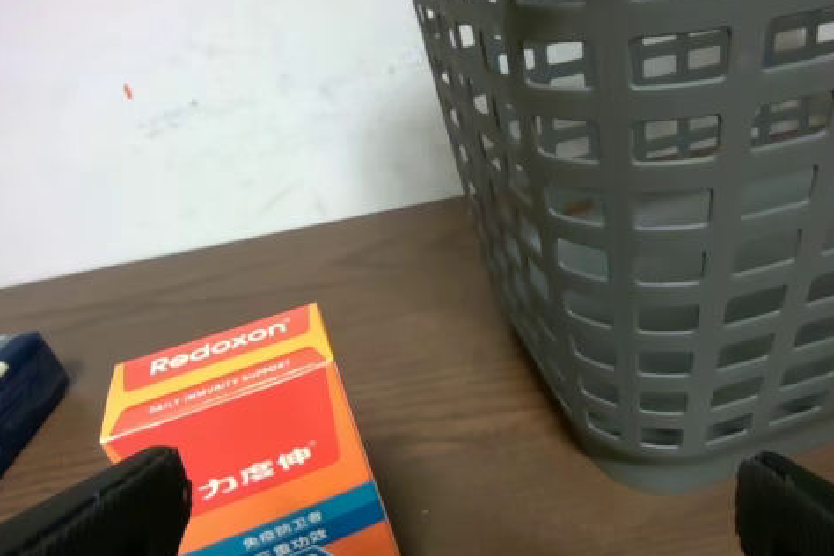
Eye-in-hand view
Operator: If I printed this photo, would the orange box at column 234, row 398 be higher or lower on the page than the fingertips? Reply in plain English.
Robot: The orange box at column 234, row 398 is higher in the photo.
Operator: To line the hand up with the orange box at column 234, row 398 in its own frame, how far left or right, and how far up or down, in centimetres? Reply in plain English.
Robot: The sideways and vertical offset from the gripper's axis to the orange box at column 234, row 398 is 6.6 centimetres left and 3.3 centimetres down.
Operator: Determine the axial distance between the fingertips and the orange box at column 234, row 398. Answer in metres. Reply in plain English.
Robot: The remaining forward travel before the fingers are even with the orange box at column 234, row 398 is 0.064 metres.
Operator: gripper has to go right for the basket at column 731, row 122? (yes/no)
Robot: yes
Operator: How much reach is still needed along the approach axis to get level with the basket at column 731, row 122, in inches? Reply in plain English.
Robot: The forward distance from the fingertips along the tool axis to the basket at column 731, row 122 is 3.6 inches.
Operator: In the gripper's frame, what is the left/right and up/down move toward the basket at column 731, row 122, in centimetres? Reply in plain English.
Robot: The sideways and vertical offset from the gripper's axis to the basket at column 731, row 122 is 7.5 centimetres right and 4.2 centimetres up.
